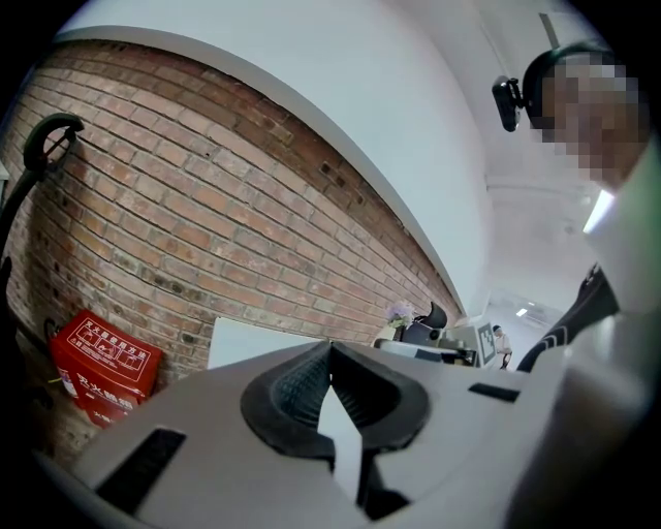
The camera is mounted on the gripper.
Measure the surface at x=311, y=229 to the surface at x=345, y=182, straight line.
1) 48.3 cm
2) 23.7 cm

2) 23.7 cm

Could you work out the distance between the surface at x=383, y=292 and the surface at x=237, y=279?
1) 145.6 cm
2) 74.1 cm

2) 74.1 cm

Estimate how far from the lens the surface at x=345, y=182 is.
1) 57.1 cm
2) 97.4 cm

1) 57.1 cm

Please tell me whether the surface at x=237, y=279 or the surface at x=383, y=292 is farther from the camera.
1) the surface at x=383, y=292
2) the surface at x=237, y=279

1) the surface at x=383, y=292

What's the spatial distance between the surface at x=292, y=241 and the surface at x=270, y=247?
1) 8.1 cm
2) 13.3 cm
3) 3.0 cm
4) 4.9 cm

1) 8.1 cm

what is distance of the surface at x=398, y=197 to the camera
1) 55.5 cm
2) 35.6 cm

1) 55.5 cm

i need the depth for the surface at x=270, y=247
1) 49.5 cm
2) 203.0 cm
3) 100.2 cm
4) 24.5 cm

1) 49.5 cm

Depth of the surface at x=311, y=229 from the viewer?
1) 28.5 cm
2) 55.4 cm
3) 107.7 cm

2) 55.4 cm

